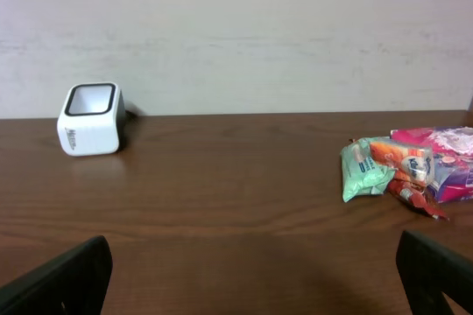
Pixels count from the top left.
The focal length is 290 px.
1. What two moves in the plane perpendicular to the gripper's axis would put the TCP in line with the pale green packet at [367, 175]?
153 mm right, 105 mm down
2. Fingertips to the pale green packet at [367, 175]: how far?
316 mm
